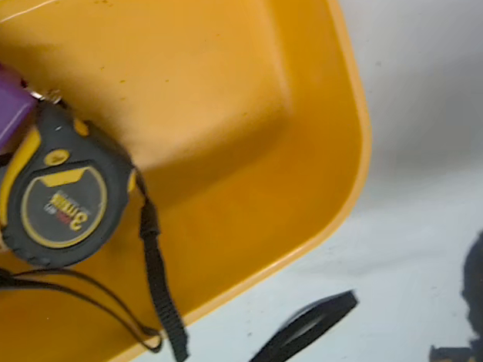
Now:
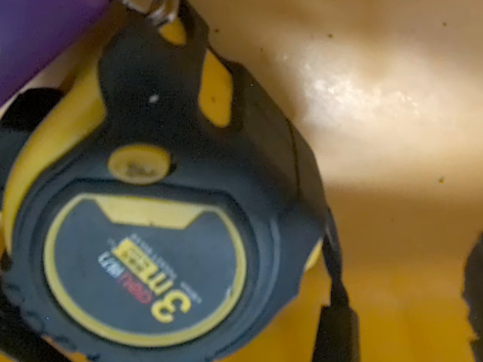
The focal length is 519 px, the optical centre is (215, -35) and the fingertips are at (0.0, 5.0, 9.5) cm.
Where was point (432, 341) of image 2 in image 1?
[197, 222]
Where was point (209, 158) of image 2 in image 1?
[82, 146]
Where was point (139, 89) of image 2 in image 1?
[53, 126]
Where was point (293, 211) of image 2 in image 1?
[119, 161]
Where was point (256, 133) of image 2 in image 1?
[99, 137]
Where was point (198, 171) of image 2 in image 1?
[79, 153]
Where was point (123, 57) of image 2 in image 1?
[45, 116]
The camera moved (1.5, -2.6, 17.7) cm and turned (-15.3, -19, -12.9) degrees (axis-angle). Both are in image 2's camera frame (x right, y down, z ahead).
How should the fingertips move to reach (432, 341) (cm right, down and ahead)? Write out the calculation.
In image 1: (197, 222)
Lens distortion: small
Without the rotation = (197, 222) rotated by (15.3, 19, 12.9) degrees = (327, 80)
Disparity in y = 80 - 341 = -261 px
Pixels from centre = 80 - (-35) = 115 px
Depth = (focal length · move down - pixels from centre · move ahead) / disparity = (519 · (-2.6) - 115 · 17.7) / (-261) = (-1349.4 - 2035.5) / (-261) = -3384.9 / (-261) = 13.0 cm
Right of the camera ≈ 5.5 cm
Down from the camera ≈ 8.8 cm
From the fingertips = (right, down, depth) - fingertips = (5.5, 8.8, 13.0) - (0.0, 5.0, 9.5) = (5.5, 3.8, 3.5) cm
Between the fingers? no
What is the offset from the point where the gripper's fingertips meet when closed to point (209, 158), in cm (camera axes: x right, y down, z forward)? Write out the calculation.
In image 1: (82, 146)
Lens distortion: small, but non-square pixels can throw off triangulation
Depth ≈ 9.2 cm
Right of the camera ≈ -0.1 cm
Down from the camera ≈ 3.2 cm
From the fingertips = (right, down, depth) - fingertips = (-0.1, 3.2, 9.2) - (0.0, 5.0, 9.5) = (-0.1, -1.8, -0.3) cm
Between the fingers? no
